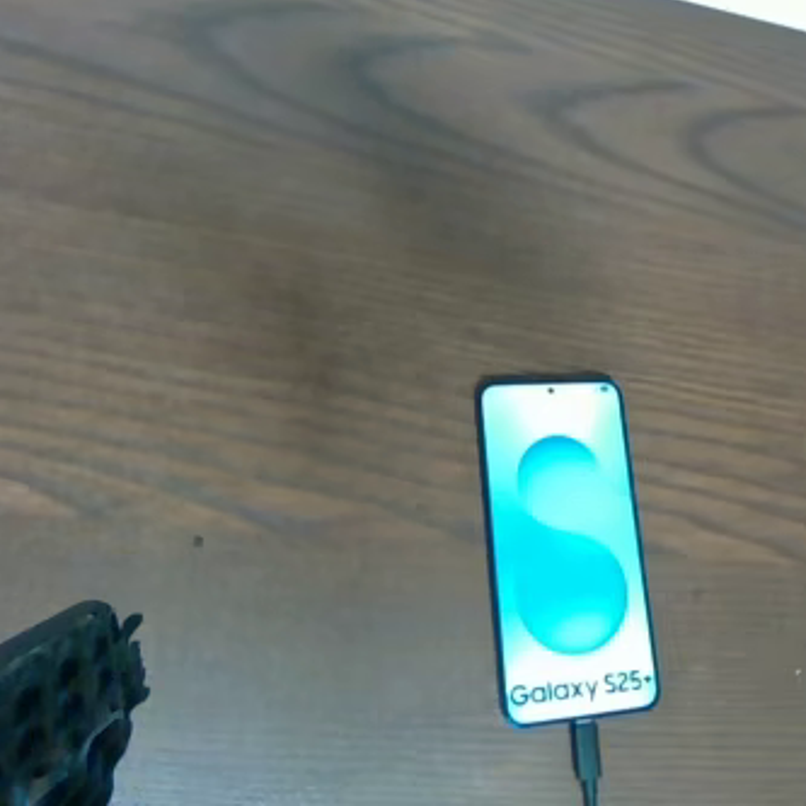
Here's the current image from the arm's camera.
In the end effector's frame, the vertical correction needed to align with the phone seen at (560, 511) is 153 millimeters down.
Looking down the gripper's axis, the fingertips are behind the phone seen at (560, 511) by 236 millimeters.
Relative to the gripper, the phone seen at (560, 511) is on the right.
